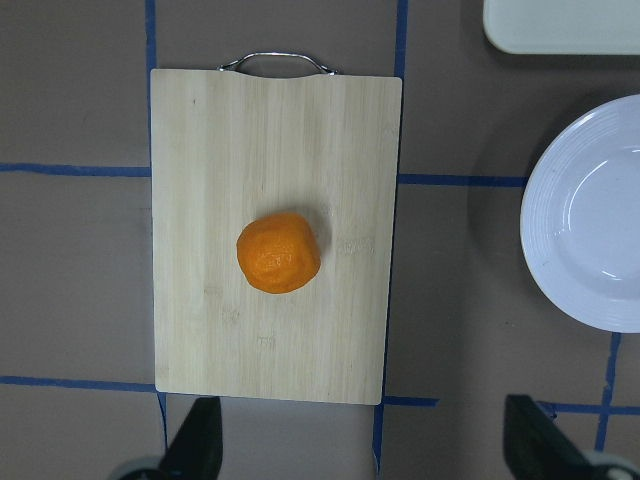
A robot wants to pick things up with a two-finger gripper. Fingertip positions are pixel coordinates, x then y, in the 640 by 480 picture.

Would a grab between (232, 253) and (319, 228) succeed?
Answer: Yes

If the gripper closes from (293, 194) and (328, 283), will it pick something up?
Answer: No

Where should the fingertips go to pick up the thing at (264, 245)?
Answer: [[240, 223], [318, 281]]

